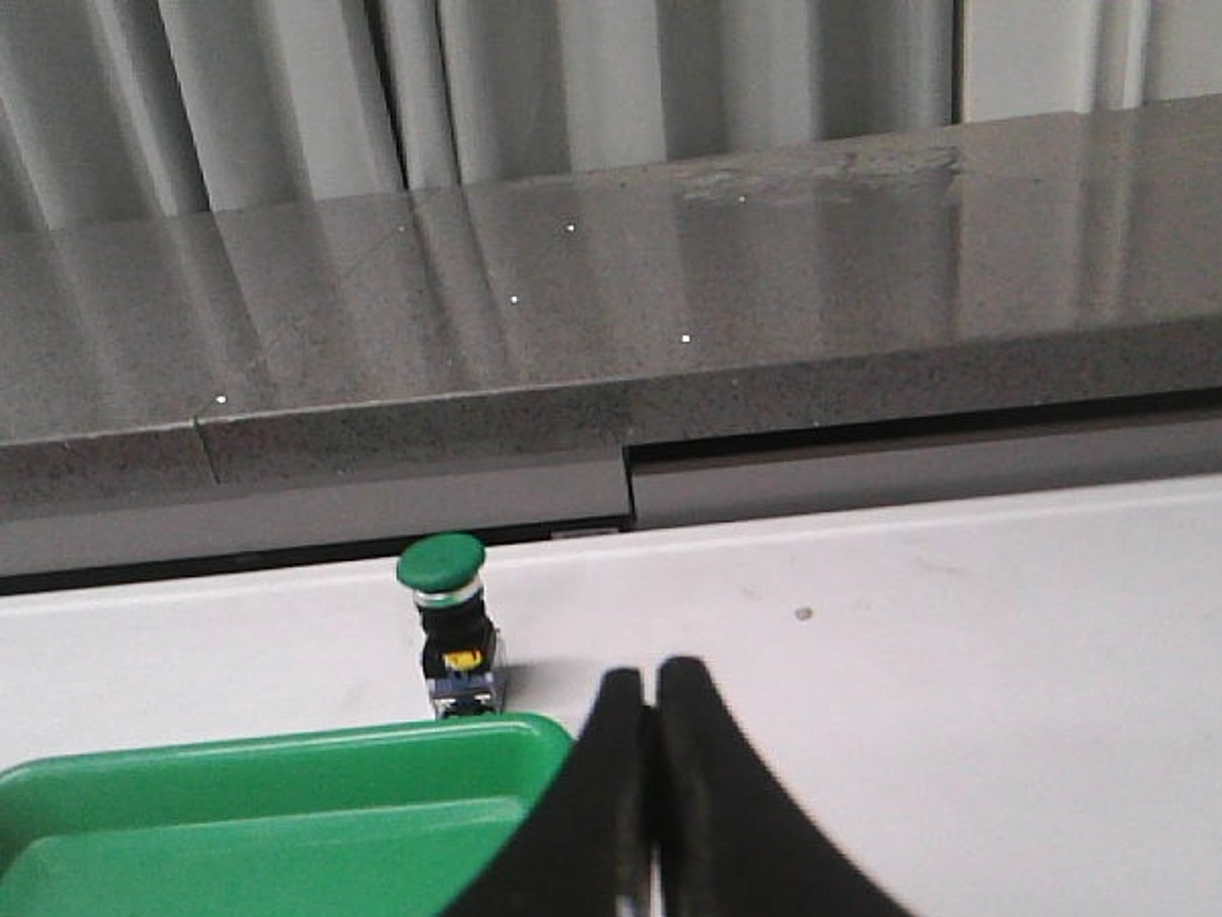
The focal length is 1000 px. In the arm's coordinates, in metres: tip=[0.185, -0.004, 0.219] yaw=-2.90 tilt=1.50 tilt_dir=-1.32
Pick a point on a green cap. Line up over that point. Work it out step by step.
Green cap: pixel (436, 564)
Where the gripper would land: below the image
Error right in the image ≈ -0.109 m
Error up in the image ≈ 0.271 m
Image right, in the arm's axes = (cos(yaw), sin(yaw)) = (cos(-2.90), sin(-2.90)) = (-0.971, -0.239)
Image up, in the arm's axes = (-sin(yaw), cos(yaw)) = (0.239, -0.971)
Move = error right · image right + error up · image up = -0.109 · (-0.971, -0.239) + 0.271 · (0.239, -0.971) = (0.171, -0.237) m
Goal = tip + move = (0.185, -0.004) + (0.171, -0.237) = (0.356, -0.241) m
Length of the move = √(0.171² + (-0.237)²) = 0.292 m
Lined up before moving (within 0.02 m)? 0.292 ≥ 0.02, so no
